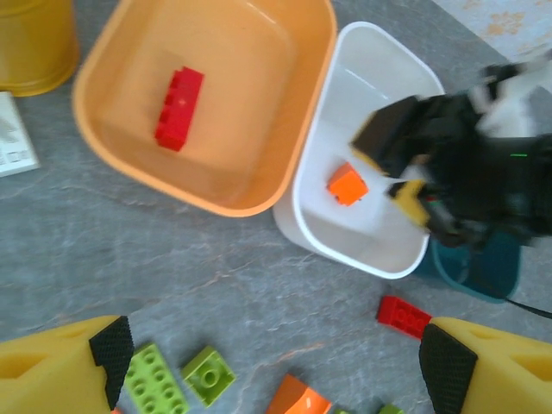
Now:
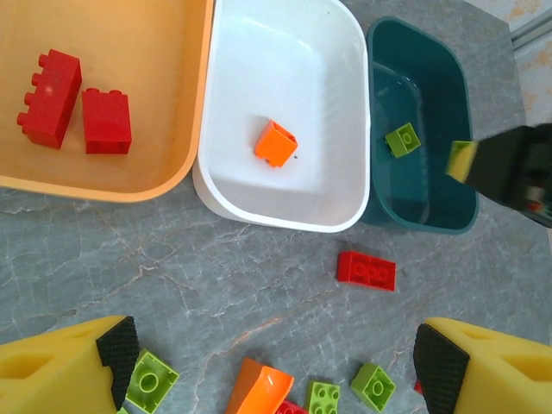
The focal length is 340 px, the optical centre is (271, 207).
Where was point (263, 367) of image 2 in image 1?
[307, 388]
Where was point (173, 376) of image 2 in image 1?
[231, 377]
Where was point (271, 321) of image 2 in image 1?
[314, 345]
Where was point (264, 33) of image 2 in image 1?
[357, 83]
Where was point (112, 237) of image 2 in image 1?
[200, 241]
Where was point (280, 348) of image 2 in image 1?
[317, 372]
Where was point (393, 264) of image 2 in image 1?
[429, 316]
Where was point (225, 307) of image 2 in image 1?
[279, 324]
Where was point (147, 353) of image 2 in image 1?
[214, 351]
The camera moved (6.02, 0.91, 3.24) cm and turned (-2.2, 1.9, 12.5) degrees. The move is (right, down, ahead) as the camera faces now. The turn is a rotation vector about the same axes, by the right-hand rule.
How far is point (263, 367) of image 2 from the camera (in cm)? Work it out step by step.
In image 1: (307, 388)
Lens distortion: small
Without the rotation = (307, 388) rotated by (2.2, -1.9, -12.5) degrees = (331, 360)
Shift in x = 331 - 263 = 68 px
Pixels from centre = 331 - 271 = 60 px
Depth = (focal length * move right - pixels from centre * move ahead) / shift = (340 * 6.02 - 60 * 3.24) / 68 = (2046.8 - 194.4) / 68 = 1852.4 / 68 = 27.2 cm
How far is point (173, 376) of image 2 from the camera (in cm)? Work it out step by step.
In image 1: (231, 377)
Lens distortion: small
Without the rotation = (231, 377) rotated by (2.2, -1.9, -12.5) degrees = (256, 367)
Shift in x = 256 - 173 = 83 px
Pixels from centre = 256 - 271 = -15 px
Depth = (focal length * move right - pixels from centre * move ahead) / shift = (340 * 6.02 - (-15) * 3.24) / 83 = (2046.8 - (-48.6)) / 83 = 2095.4 / 83 = 25.2 cm
